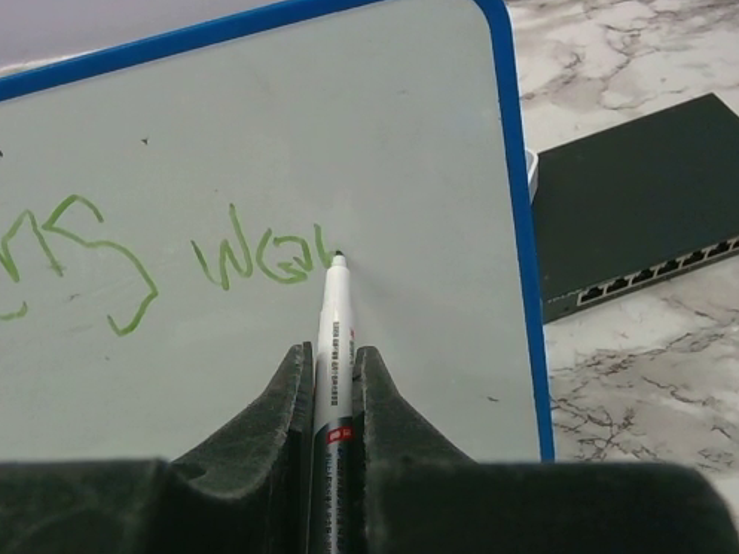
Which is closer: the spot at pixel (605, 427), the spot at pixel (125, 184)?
The spot at pixel (125, 184).
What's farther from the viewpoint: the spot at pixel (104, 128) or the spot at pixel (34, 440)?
The spot at pixel (34, 440).
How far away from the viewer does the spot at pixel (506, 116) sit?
177mm.
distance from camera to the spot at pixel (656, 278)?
312mm.
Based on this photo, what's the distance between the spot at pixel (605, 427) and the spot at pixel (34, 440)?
255mm.
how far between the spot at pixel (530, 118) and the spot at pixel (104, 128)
314mm.
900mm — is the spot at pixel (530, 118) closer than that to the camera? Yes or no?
Yes.
